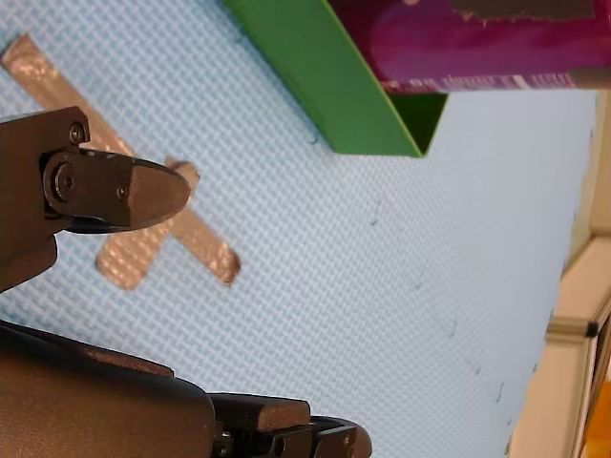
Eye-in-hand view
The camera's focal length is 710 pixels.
pixel (364, 116) depth estimate: 27.9 centimeters
the tape cross near (133, 256) depth value: 23.3 centimeters
